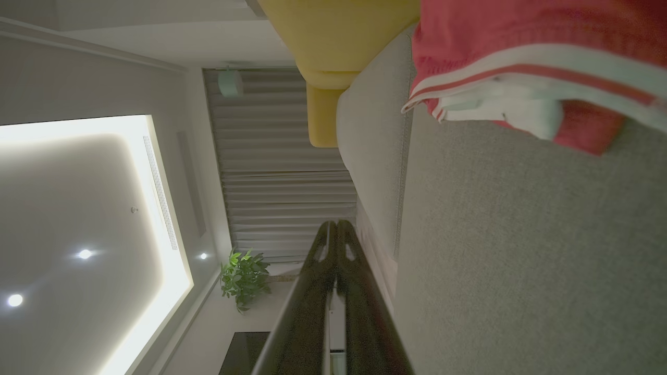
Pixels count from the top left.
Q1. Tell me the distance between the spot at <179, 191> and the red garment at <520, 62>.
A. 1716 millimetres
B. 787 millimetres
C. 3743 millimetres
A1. C.

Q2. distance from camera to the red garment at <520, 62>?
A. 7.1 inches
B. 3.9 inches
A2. B.

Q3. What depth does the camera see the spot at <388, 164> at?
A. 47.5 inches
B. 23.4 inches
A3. B.

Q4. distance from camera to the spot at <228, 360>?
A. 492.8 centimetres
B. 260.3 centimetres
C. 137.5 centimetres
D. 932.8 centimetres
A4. B.

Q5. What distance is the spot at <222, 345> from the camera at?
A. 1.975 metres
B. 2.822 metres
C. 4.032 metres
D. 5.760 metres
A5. B.

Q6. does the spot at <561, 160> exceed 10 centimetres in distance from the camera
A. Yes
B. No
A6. A.

